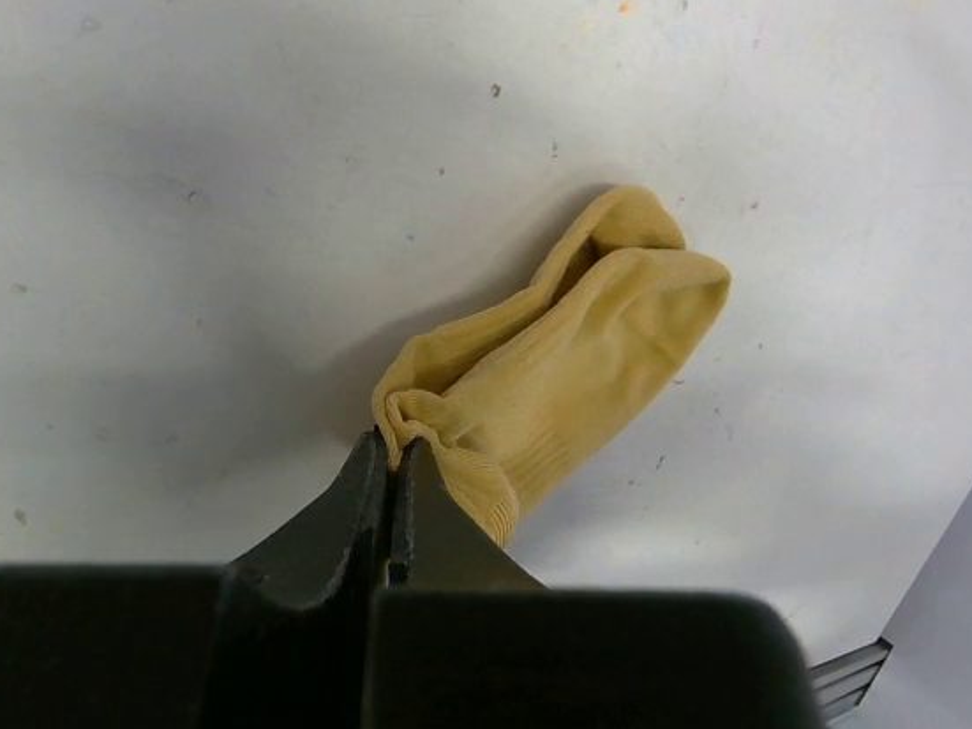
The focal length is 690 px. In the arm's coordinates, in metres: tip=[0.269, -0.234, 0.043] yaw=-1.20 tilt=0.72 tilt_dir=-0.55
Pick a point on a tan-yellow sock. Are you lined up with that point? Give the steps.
Tan-yellow sock: at (519, 389)
Going straight down, the gripper lands at: (328, 387)
Error right in the image ≈ 0.044 m
Error up in the image ≈ -0.003 m
Image right, in the arm's axes = (cos(yaw), sin(yaw)) = (cos(-1.20), sin(-1.20)) = (0.362, -0.932)
Image up, in the arm's axes = (-sin(yaw), cos(yaw)) = (0.932, 0.362)
Move = error right * image right + error up * image up = 0.044 * (0.362, -0.932) + (-0.003) * (0.932, 0.362) = (0.013, -0.042) m
Target = tip + move = (0.269, -0.234) + (0.013, -0.042) = (0.282, -0.276) m
Length of the move = sqrt(0.013^2 + (-0.042)^2) = 0.044 m
Lined up (within 0.02 m)? 0.044 >= 0.02, so no
